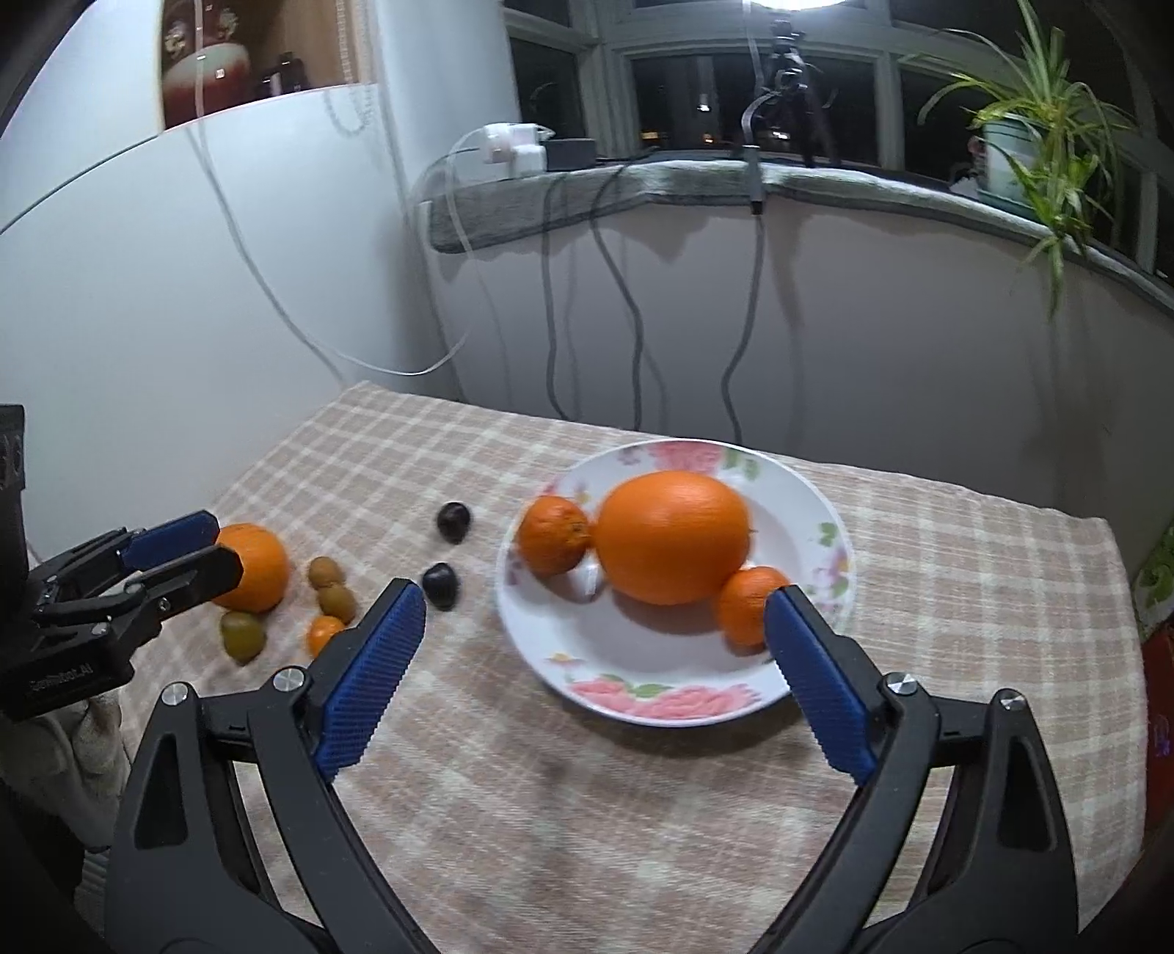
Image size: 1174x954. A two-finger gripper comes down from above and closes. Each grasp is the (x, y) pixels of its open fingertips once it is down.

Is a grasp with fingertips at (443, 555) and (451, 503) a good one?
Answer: Yes

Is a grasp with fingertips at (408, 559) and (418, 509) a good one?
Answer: No

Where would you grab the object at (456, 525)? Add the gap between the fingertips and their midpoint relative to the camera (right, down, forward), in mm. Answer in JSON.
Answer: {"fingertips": [[441, 556], [470, 500]], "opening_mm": 51, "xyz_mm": [-89, 40, 286]}

